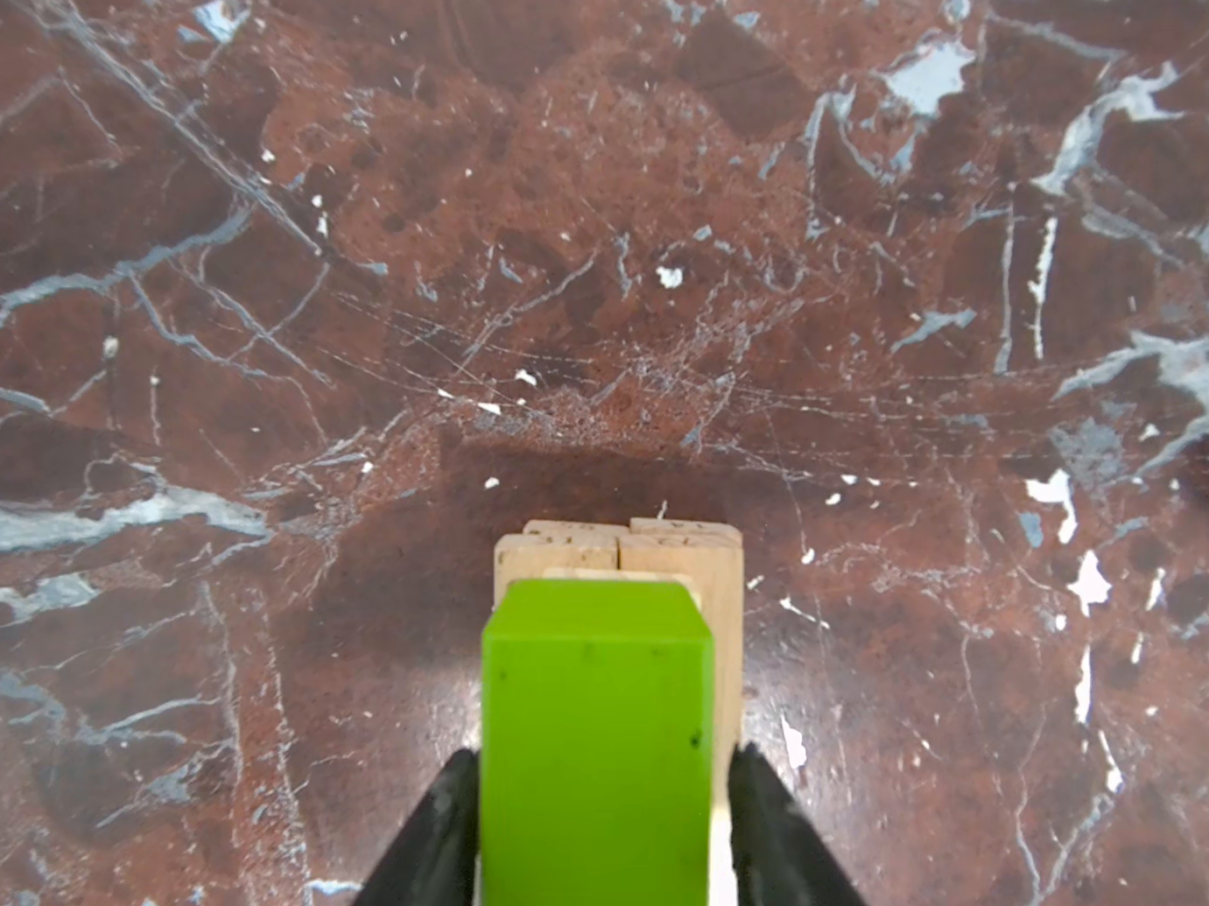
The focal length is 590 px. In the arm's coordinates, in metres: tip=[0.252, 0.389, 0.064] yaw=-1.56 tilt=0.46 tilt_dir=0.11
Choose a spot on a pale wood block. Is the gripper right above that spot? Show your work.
Pale wood block: pixel (524, 555)
Where the gripper would land: (592, 779)
Offset right in the picture ≈ -0.015 m
Offset up in the picture ≈ 0.029 m
Picture right, in the arm's axes = (cos(yaw), sin(yaw)) = (cos(-1.56), sin(-1.56)) = (0.011, -1.000)
Picture up, in the arm's axes = (-sin(yaw), cos(yaw)) = (1.000, 0.011)
Move = offset right · picture right + offset up · picture up = -0.015 · (0.011, -1.000) + 0.029 · (1.000, 0.011) = (0.029, 0.015) m
Goal = tip + move = (0.252, 0.389) + (0.029, 0.015) = (0.281, 0.404) m
Length of the move = √(0.029² + 0.015²) = 0.033 m
Lined up (within 0.02 m)? 0.033 ≥ 0.02, so no
